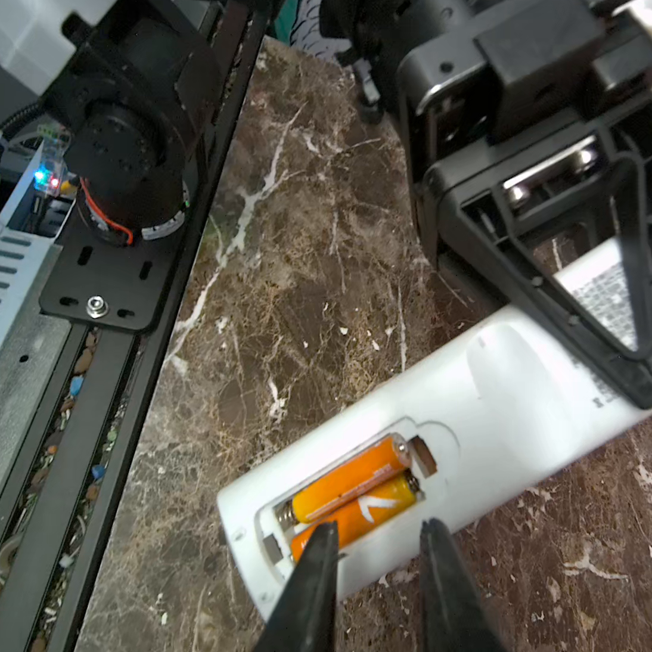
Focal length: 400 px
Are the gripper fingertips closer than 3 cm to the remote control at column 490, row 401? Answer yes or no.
no
